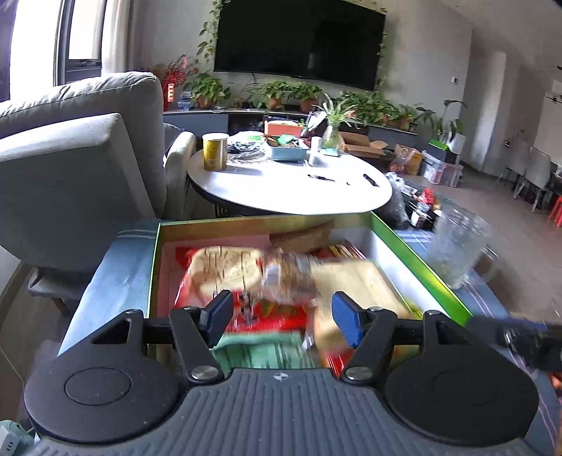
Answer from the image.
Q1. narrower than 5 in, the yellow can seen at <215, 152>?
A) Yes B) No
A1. A

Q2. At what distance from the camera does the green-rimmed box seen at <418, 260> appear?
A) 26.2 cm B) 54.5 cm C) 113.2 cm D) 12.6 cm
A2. A

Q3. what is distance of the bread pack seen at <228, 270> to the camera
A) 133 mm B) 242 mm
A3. B

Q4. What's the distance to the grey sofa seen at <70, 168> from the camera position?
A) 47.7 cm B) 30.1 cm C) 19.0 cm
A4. B

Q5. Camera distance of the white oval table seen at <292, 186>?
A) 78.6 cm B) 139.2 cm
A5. A

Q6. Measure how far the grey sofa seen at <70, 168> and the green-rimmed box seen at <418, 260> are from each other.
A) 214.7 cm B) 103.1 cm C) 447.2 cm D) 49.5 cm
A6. D

